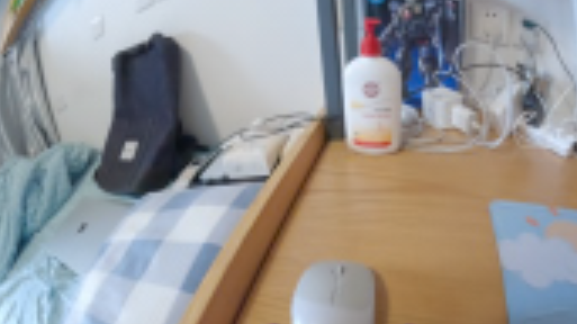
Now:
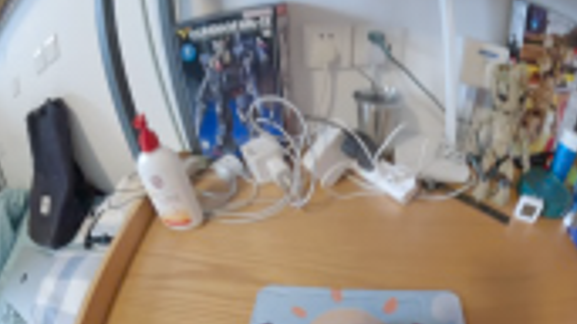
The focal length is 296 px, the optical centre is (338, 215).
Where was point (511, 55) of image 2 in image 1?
out of view
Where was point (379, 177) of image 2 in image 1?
[546, 132]
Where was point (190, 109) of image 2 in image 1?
hidden
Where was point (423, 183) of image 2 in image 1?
[572, 146]
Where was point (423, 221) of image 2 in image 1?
out of view
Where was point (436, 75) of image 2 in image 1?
[567, 64]
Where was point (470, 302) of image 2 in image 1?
out of view
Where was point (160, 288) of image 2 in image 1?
[365, 201]
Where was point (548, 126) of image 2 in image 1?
out of view
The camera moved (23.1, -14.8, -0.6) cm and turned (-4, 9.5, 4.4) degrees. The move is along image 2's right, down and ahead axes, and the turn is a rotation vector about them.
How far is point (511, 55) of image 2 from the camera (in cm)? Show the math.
Same point in image 1: out of view, so can't triangulate
Depth by eye ≈ 40.5 cm
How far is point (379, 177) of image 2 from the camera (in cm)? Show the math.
Same point in image 1: (546, 132)
Lens distortion: too large to triangulate
Depth by eye ≈ 48.1 cm
